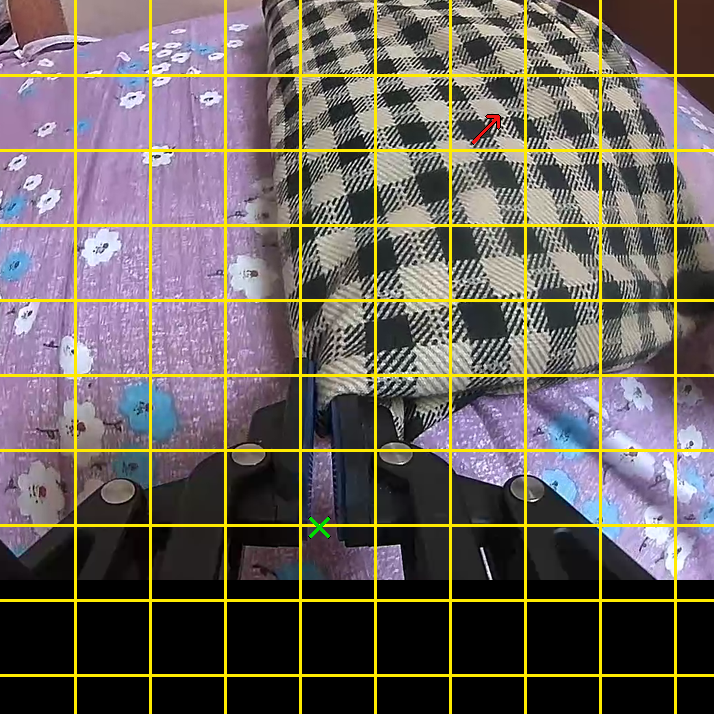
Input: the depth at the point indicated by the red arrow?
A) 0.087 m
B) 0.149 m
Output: B
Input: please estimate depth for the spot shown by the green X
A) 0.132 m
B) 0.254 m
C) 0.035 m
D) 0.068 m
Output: A
